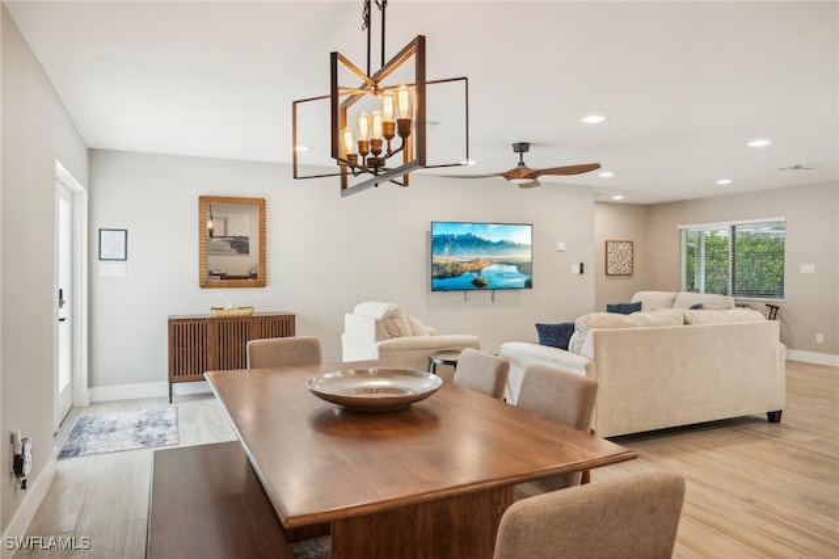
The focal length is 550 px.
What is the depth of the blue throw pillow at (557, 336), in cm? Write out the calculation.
Endpoints: (535, 330), (574, 330)
Actual span ≈ 30.0 cm
Span in the image = 574 − 535 = 39 px
Depth = focal length × actual span ÷ span in the image = 550 × 30.0 ÷ 39 = 423.1 cm
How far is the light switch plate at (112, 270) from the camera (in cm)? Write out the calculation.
Endpoints: (98, 269), (126, 269)
Actual span ≈ 26.1 cm
Span in the image = 126 − 98 = 28 px
Depth = focal length × actual span ÷ span in the image = 550 × 26.1 ÷ 28 = 512.7 cm
